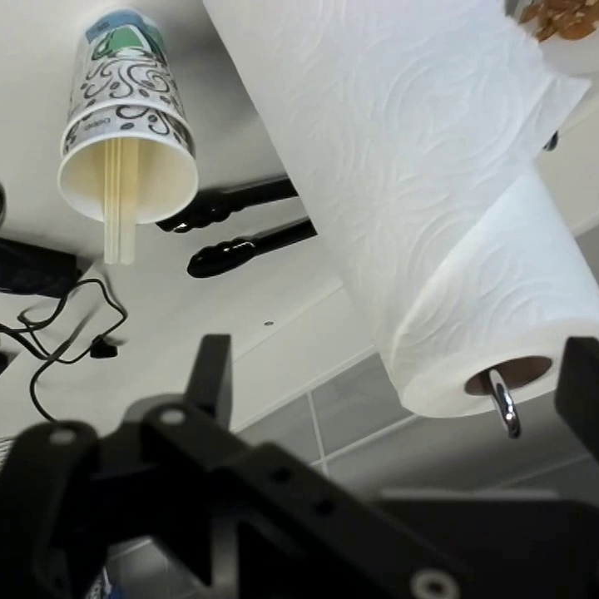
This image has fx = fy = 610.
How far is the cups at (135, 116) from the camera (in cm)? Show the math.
Actual size: about 7.2 cm
Edge pixels: (68, 112), (185, 120)
Size in the image = sqrt((185 - 68)^2 + (120 - 112)^2) = 117 px
Depth = focal length * actual size / size in the image = 610 * 7.2 / 117 = 37.5 cm
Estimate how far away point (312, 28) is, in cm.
30.2
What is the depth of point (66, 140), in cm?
38.5
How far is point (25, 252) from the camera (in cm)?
63.5
